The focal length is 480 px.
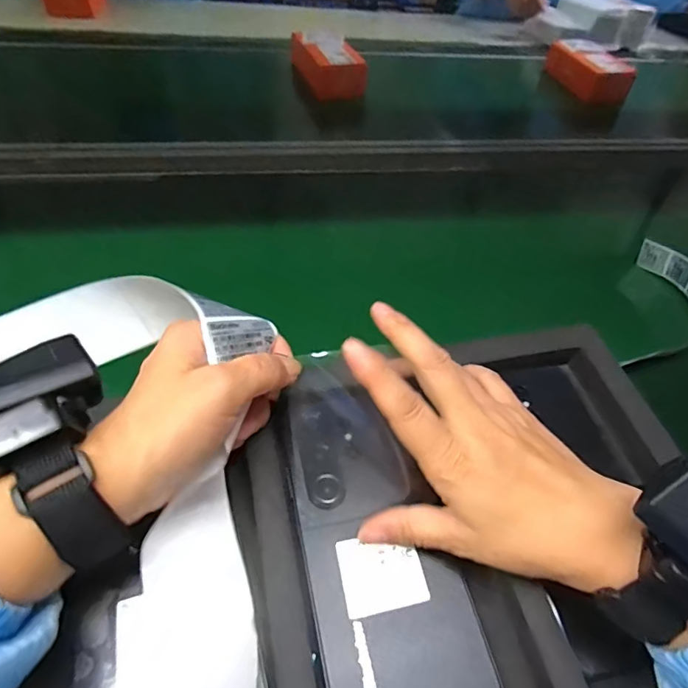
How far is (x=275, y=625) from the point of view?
8.45 inches

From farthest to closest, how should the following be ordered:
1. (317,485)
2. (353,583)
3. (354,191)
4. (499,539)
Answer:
(354,191)
(317,485)
(353,583)
(499,539)

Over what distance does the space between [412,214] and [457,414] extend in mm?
645

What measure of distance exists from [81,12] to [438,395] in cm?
131.3

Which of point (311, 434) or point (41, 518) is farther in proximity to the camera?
point (311, 434)

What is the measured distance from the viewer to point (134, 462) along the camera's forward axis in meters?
0.195

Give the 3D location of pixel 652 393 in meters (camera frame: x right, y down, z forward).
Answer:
(0.552, 0.090, 0.844)

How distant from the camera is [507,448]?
225 millimetres

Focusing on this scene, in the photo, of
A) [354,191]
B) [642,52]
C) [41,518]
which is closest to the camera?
[41,518]

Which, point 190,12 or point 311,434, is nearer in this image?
point 311,434

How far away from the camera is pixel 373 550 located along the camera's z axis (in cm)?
24.9

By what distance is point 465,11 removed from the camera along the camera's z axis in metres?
1.388

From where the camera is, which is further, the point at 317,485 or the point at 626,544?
the point at 317,485

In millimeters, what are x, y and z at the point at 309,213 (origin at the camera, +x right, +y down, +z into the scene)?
(-57, -213, 784)

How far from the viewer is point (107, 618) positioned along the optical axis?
0.222 metres

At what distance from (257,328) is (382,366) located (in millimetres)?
72

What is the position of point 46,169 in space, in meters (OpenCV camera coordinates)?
(-0.422, -0.248, 0.691)

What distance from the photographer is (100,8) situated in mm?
1133

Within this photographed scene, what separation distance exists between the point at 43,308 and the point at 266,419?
0.138m

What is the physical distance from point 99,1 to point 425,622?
4.741 ft

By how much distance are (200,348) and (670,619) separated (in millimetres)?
226

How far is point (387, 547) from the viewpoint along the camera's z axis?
0.250m

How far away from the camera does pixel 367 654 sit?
0.220m
